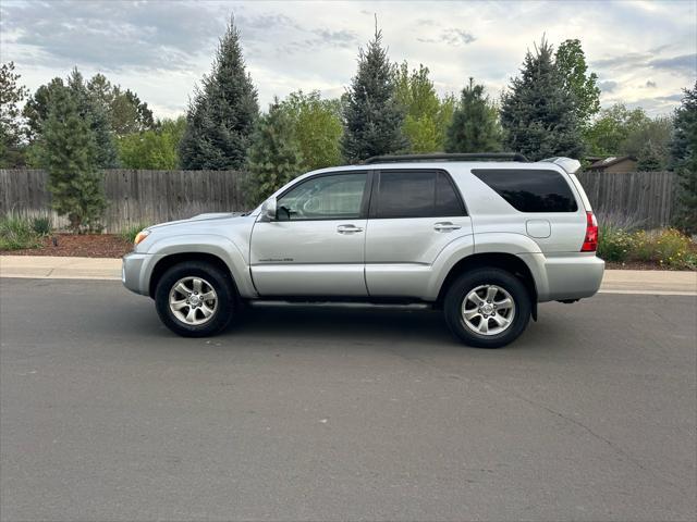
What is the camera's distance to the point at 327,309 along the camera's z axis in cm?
760

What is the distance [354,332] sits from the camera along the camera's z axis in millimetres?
6496

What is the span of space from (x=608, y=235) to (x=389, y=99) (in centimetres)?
829

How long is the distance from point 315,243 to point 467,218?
162 centimetres

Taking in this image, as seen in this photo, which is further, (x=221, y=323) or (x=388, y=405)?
(x=221, y=323)

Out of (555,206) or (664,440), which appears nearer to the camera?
(664,440)

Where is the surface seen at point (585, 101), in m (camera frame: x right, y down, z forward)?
(14.13, -9.52, 33.28)

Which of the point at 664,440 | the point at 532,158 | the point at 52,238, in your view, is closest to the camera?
the point at 664,440

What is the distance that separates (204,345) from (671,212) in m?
14.6

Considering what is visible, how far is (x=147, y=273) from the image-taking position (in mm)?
6152

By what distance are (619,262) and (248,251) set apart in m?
8.50

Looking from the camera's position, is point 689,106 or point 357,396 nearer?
point 357,396

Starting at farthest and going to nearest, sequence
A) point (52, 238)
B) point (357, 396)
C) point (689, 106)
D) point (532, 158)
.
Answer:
1. point (689, 106)
2. point (532, 158)
3. point (52, 238)
4. point (357, 396)

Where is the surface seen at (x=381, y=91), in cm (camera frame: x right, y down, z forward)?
(102, -518, 1708)

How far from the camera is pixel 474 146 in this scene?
1556cm

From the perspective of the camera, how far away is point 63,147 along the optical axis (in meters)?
15.0

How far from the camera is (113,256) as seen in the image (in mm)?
12516

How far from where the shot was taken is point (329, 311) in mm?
7504

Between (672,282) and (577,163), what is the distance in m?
4.90

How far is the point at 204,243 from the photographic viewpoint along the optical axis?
19.7ft

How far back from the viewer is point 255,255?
236 inches

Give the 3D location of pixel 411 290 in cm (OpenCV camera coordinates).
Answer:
(66, 31, 585)

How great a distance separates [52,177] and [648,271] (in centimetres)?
1468
